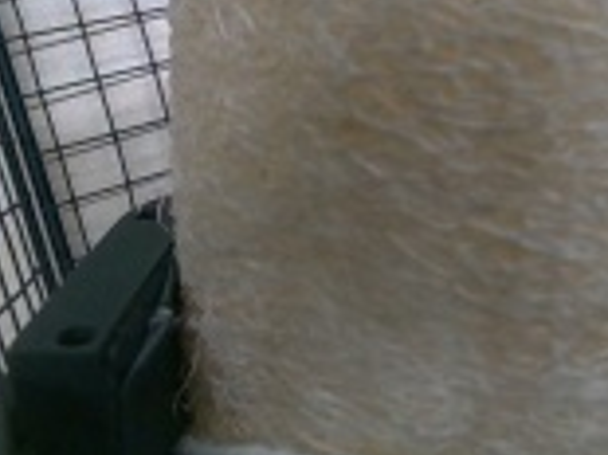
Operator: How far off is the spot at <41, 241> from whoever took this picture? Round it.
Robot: The spot at <41, 241> is at a depth of 20 cm.
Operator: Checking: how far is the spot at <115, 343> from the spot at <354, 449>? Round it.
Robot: In the real scene, the spot at <115, 343> and the spot at <354, 449> are separated by 2 cm, point to point.
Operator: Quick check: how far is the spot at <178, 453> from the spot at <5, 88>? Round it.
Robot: A straight line from the spot at <178, 453> to the spot at <5, 88> would be 14 cm long.
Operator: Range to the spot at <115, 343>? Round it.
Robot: The distance between the lens and the spot at <115, 343> is 7 cm.
